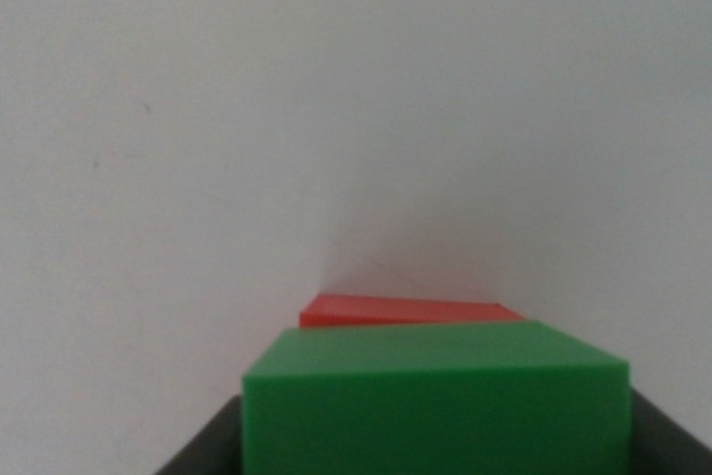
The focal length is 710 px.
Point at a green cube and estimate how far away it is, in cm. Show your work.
Position in the image: (438, 433)
Edges: (243, 433), (629, 433)
Apparent span = 629 - 243 = 386 px
Physical span ~ 5.1 cm
Depth = focal length * physical span / apparent span = 710 * 5.1 / 386 = 9.4 cm
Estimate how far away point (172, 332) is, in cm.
17.9
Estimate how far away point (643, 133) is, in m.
0.188
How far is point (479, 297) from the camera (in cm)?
18.5
